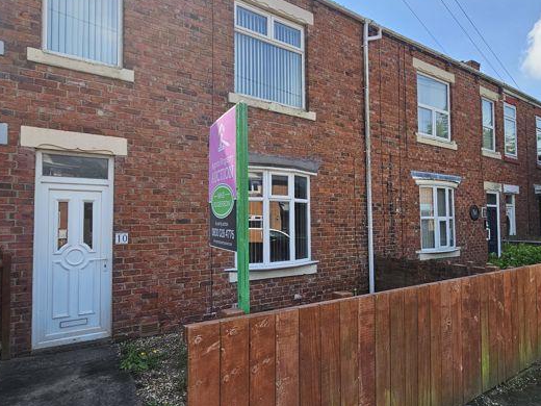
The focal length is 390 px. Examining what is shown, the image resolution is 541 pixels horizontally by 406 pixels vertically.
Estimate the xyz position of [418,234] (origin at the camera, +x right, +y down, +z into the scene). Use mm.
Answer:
(3990, 858, 10197)

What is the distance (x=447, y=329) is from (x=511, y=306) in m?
1.39

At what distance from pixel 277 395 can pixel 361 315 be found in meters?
0.89

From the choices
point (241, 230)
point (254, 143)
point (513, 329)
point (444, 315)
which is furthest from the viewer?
point (254, 143)

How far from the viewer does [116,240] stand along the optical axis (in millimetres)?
5825

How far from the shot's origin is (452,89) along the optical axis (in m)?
11.6

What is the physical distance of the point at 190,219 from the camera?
21.2ft

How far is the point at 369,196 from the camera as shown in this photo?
8917 mm

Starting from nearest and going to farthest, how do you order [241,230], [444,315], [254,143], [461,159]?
[241,230], [444,315], [254,143], [461,159]

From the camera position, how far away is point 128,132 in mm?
6035

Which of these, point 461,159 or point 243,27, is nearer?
point 243,27

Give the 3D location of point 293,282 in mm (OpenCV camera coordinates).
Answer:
(482, 1608, 7719)

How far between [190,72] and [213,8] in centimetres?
133

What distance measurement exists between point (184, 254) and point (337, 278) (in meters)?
3.64

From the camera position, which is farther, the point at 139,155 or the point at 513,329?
the point at 139,155

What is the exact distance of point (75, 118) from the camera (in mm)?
5668

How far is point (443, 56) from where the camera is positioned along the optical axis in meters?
11.3

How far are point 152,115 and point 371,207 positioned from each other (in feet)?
17.4

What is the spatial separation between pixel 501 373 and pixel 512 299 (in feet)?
2.80

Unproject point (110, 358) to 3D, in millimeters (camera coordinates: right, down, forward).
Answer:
(-2077, 2036, 5072)

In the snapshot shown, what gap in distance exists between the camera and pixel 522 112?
14602 millimetres

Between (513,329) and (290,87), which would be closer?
(513,329)

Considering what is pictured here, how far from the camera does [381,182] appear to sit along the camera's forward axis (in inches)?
368
